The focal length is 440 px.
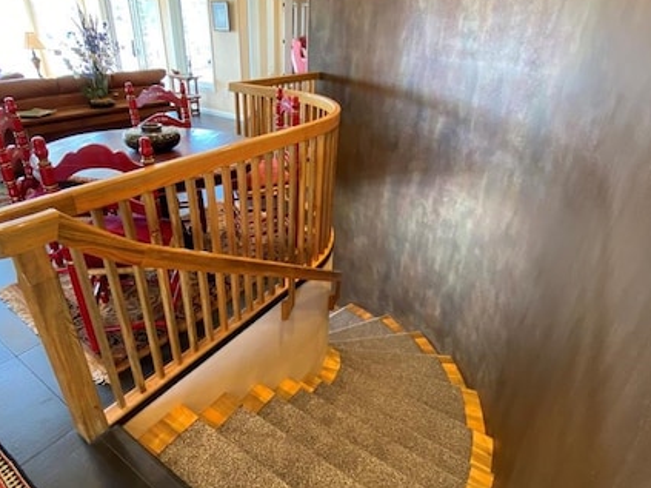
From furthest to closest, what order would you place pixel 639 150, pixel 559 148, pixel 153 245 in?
pixel 559 148 > pixel 153 245 > pixel 639 150

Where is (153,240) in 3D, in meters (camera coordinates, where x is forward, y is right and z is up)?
(1.43, -0.58, 0.01)

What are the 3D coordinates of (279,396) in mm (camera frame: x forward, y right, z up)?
(2303, -251, -812)

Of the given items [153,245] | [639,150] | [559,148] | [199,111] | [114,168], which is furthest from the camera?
[199,111]

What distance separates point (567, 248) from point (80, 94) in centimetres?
549

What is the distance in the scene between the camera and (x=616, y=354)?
33.2 inches

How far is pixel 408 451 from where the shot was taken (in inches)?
82.2

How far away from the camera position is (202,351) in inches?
71.4

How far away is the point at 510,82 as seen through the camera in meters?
2.40

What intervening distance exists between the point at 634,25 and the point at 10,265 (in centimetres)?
337

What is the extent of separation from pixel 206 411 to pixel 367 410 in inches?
41.1

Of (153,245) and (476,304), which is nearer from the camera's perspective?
(153,245)

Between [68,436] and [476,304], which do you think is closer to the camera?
[68,436]

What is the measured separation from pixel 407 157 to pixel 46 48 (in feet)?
28.3

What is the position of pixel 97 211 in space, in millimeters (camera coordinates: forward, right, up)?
(1250, -672, 95)

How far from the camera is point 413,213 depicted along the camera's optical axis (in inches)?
136

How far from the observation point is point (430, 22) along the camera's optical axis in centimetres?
299

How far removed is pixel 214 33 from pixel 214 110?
127 centimetres

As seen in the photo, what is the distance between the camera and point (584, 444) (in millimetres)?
882

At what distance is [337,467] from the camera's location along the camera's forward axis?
1.76 m

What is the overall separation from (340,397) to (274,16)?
276 inches

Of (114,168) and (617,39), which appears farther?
(114,168)

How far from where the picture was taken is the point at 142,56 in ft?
28.7
